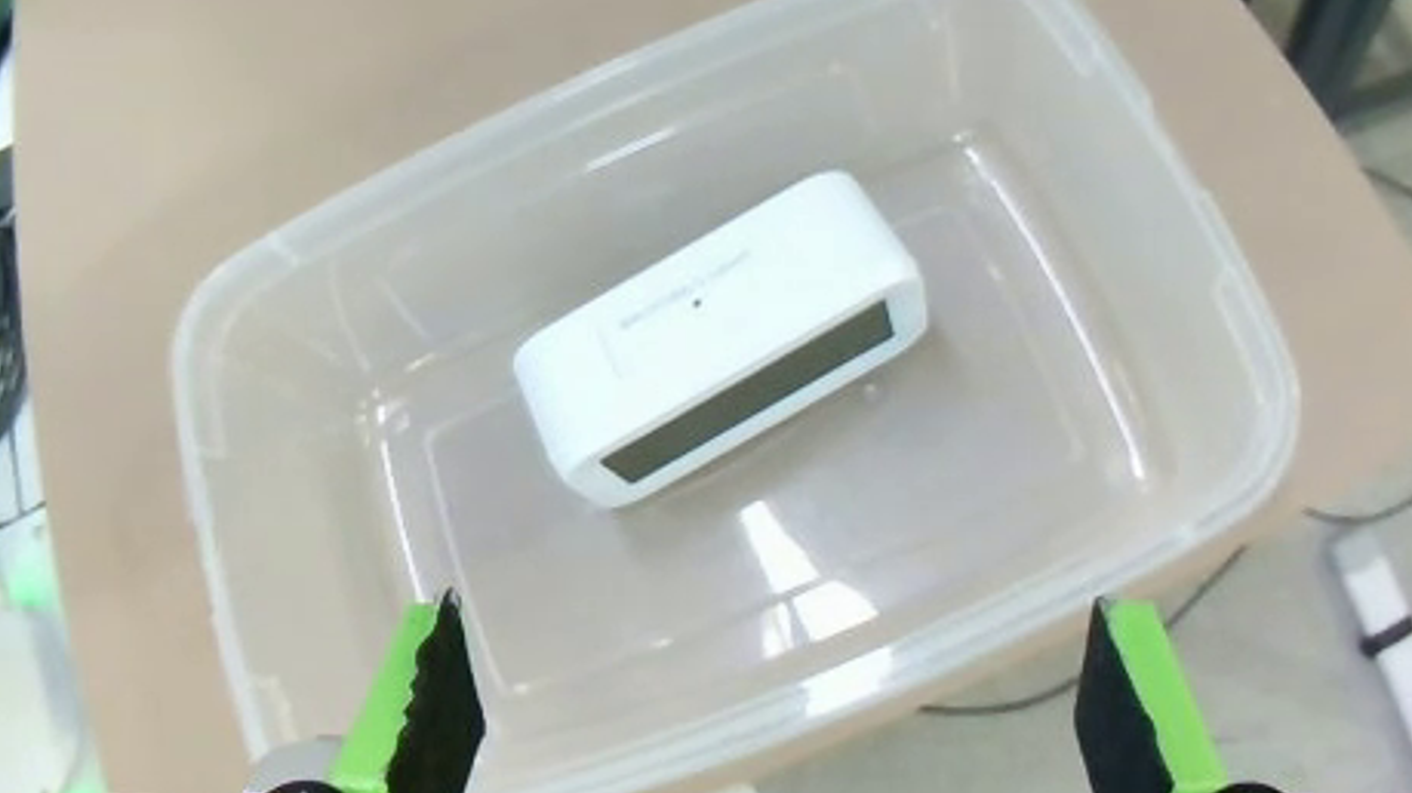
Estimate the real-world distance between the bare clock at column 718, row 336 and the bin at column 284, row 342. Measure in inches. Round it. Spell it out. seven inches
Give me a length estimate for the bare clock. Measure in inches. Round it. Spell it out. five inches
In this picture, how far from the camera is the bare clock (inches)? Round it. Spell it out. fourteen inches
